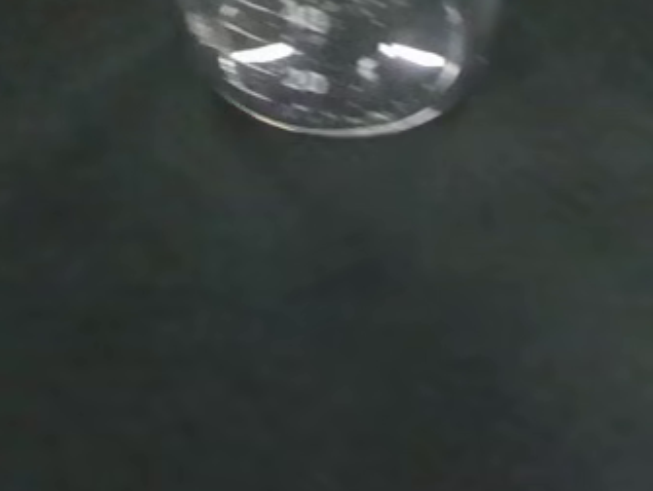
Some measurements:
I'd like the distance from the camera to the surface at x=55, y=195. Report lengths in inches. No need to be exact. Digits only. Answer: 7
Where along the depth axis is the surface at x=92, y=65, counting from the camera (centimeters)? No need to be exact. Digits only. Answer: 19
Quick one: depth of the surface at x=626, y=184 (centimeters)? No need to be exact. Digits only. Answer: 18
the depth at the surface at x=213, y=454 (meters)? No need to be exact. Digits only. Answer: 0.15
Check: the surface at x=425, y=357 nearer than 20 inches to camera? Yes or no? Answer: yes
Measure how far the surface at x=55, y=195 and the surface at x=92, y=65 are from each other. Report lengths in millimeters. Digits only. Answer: 27
